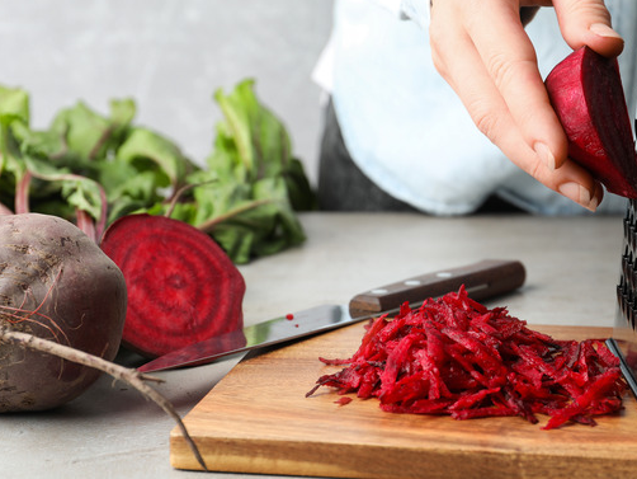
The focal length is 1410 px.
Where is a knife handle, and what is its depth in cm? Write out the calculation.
Location: (442, 285)
Endpoints: (349, 304), (525, 271)
Span in the image = √((525 − 349)² + (304 − 271)²) = 179 px
Physical span ≈ 10.0 cm
Distance = focal length × physical span / span in the image = 1410 × 10.0 / 179 = 78.8 cm
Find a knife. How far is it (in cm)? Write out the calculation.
Location: (352, 313)
Endpoints: (138, 370), (519, 267)
Span in the image = √((519 − 138)² + (370 − 267)²) = 395 px
Physical span ≈ 20.8 cm
Distance = focal length × physical span / span in the image = 1410 × 20.8 / 395 = 74.2 cm
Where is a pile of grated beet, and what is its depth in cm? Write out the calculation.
Location: (477, 366)
Endpoints: (322, 358), (624, 384)
Span in the image = √((624 − 322)² + (384 − 358)²) = 303 px
Physical span ≈ 13.4 cm
Distance = focal length × physical span / span in the image = 1410 × 13.4 / 303 = 62.4 cm
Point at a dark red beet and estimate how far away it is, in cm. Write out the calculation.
Location: (595, 118)
Endpoints: (571, 53), (624, 196)
Span in the image = √((624 − 571)² + (196 − 53)²) = 153 px
Physical span ≈ 6.6 cm
Distance = focal length × physical span / span in the image = 1410 × 6.6 / 153 = 60.8 cm
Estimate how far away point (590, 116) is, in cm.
60.0
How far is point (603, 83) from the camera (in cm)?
61.2
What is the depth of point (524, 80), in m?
0.625
